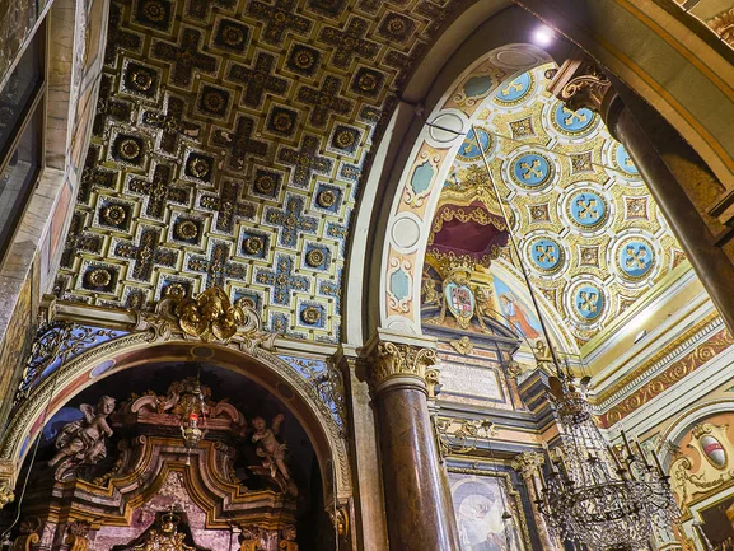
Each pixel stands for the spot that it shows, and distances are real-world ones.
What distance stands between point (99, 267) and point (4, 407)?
1.96 m

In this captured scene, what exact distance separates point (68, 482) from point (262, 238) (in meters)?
3.38

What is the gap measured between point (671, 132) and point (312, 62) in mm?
4729

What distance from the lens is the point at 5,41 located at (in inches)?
88.2

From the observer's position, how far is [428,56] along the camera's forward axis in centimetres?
669

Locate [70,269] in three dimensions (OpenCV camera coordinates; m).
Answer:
(-3.11, -0.07, 6.20)

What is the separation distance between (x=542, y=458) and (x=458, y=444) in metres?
1.43

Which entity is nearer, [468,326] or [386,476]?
[386,476]

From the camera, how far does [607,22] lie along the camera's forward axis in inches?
96.8

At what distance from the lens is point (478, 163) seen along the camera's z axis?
10581 millimetres

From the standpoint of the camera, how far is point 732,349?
28.3 feet

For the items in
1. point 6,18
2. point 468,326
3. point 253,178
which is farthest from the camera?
point 468,326

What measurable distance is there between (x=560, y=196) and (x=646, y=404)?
13.0ft

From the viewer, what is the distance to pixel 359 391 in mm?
6554

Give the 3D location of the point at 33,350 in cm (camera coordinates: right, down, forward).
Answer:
(-314, 71, 557)

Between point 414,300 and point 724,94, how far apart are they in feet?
17.2

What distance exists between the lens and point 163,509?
21.7ft

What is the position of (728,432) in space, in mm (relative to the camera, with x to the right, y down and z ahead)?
(5186, 2246, 8544)

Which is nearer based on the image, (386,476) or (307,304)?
(386,476)

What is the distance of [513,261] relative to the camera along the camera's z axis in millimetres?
11774

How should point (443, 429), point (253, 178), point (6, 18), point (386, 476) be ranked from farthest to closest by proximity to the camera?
point (443, 429) → point (253, 178) → point (386, 476) → point (6, 18)

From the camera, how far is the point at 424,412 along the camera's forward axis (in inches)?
245

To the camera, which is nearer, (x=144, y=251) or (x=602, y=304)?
(x=144, y=251)
